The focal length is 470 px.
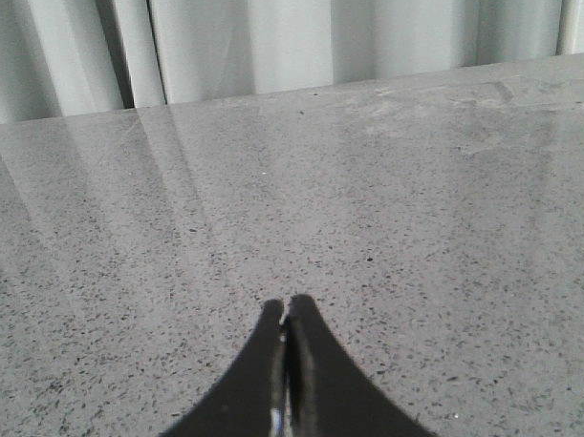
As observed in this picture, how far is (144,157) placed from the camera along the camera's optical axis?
46.7 centimetres

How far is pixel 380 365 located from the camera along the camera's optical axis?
0.668 feet

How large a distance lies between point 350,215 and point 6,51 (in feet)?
1.863

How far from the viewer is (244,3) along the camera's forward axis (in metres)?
0.591

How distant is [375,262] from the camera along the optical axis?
26.8 cm

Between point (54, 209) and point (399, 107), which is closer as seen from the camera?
point (54, 209)

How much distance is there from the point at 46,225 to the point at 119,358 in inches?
7.06

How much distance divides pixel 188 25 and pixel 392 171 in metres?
0.371

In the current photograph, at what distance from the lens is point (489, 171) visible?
353 mm

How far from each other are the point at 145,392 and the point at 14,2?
60.8cm

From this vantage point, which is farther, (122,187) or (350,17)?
(350,17)

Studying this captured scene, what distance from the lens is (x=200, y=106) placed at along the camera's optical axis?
609 millimetres

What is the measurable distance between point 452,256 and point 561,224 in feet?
0.237

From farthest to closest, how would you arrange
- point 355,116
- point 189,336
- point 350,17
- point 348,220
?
point 350,17 > point 355,116 > point 348,220 > point 189,336

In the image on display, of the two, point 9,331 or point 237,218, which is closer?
point 9,331

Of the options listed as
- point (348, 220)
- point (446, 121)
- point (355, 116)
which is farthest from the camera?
point (355, 116)

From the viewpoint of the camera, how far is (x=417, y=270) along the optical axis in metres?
0.258

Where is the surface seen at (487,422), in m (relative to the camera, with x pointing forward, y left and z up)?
(0.176, -0.071, -0.074)

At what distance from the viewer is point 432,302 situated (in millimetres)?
234

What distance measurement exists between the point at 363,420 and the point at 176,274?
9.01 inches

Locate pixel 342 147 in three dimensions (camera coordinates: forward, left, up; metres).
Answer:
(0.431, -0.047, 0.065)

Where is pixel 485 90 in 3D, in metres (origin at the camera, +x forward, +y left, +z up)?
(0.531, -0.217, 0.144)

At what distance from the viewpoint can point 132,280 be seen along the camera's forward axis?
0.924 feet
